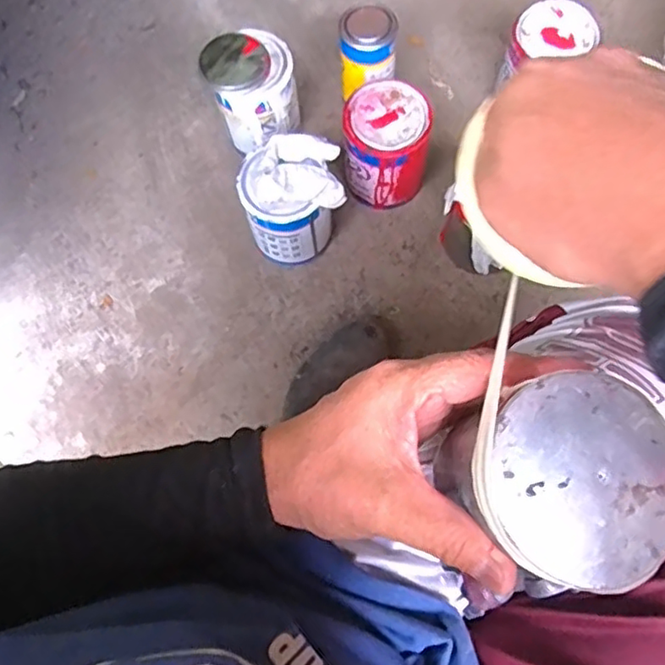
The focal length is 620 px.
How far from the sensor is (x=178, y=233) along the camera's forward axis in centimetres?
84.8

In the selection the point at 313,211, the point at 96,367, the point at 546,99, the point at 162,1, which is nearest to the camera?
the point at 546,99

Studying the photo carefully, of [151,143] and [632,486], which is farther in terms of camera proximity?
[151,143]

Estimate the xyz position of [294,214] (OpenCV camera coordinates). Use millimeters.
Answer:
(-43, -134, 701)

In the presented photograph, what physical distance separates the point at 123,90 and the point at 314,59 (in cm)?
29.0

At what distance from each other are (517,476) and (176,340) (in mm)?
627

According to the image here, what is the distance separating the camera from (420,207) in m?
0.84

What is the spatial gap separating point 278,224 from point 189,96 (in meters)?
0.34

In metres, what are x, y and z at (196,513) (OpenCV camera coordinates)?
(-0.063, 0.084, 0.287)

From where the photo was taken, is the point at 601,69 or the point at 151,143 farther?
the point at 151,143

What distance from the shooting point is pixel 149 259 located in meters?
0.83

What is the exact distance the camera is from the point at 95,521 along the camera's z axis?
0.29 m

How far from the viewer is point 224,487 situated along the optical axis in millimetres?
282

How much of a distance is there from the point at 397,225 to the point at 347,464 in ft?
1.99

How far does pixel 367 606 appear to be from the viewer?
349mm

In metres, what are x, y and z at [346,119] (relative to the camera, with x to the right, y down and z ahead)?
(0.017, -0.257, 0.743)

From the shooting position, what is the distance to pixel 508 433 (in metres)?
0.23

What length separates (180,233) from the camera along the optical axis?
2.780 ft

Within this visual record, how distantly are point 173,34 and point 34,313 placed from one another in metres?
0.48

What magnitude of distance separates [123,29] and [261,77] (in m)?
0.35

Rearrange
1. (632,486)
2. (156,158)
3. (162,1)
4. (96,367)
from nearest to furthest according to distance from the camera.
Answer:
(632,486)
(96,367)
(156,158)
(162,1)

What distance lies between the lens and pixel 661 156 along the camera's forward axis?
0.533 ft

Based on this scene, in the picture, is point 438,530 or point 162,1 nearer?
point 438,530
